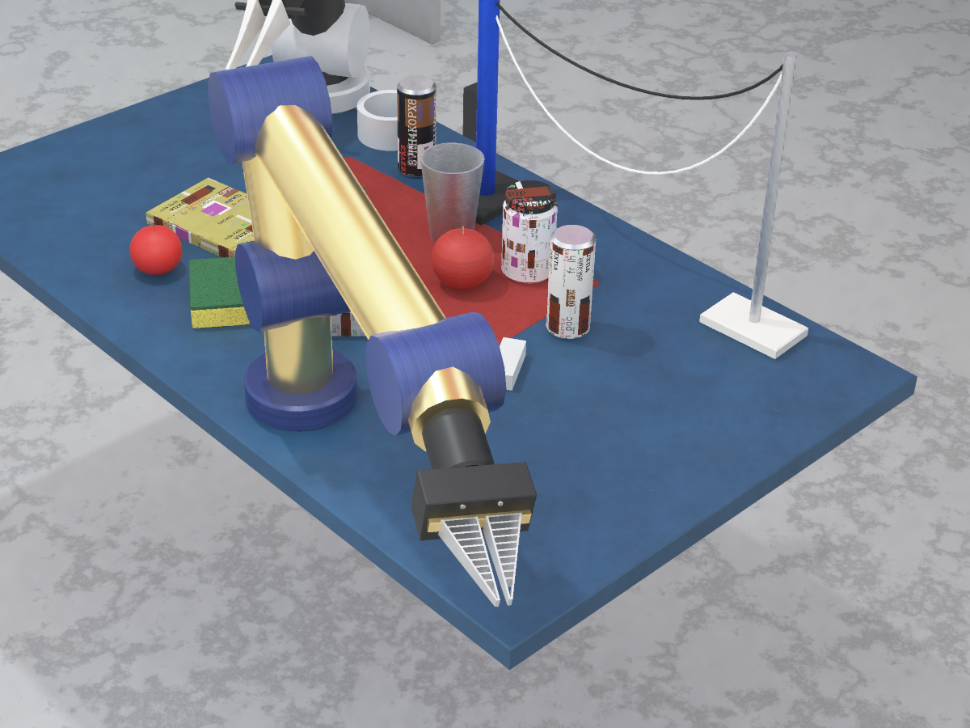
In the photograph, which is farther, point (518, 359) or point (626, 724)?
point (626, 724)

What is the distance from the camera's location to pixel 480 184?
7.072 feet

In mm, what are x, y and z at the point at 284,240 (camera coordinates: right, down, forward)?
(-210, -130, 1769)

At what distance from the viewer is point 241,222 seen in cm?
219.3

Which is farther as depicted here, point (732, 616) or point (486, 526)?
point (732, 616)

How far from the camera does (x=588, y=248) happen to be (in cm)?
194.8

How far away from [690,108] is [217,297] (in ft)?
7.486

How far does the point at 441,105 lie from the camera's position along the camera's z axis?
407.0 centimetres

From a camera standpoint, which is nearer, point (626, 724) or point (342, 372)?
point (342, 372)

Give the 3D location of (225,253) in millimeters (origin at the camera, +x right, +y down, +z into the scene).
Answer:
(-331, -141, 2147)

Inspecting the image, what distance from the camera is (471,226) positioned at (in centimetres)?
218.2

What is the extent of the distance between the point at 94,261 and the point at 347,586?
2.613 ft

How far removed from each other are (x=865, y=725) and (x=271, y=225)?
126.7 cm

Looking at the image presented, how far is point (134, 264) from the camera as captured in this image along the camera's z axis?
2.102m

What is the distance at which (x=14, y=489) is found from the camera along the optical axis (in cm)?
288.5

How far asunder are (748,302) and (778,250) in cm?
153.3

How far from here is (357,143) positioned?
7.900 feet
